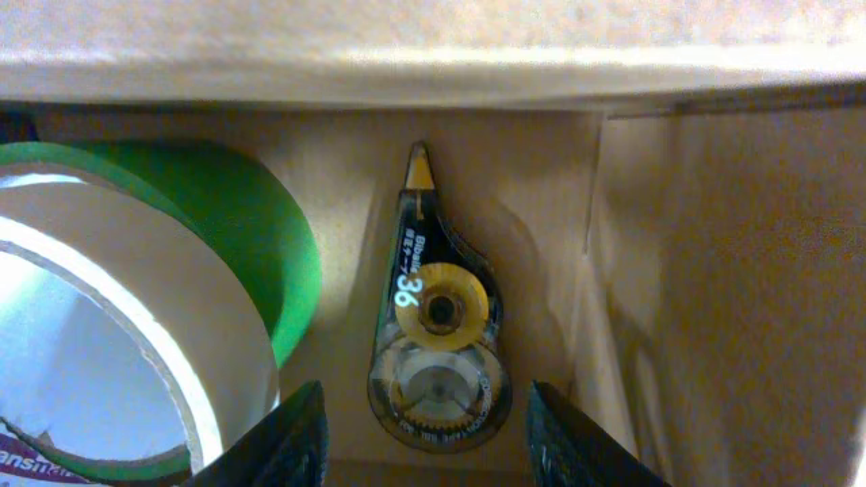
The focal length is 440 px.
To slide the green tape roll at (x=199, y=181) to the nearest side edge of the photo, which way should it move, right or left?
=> left
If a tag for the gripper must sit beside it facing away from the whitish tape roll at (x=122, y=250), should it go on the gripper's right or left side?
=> right
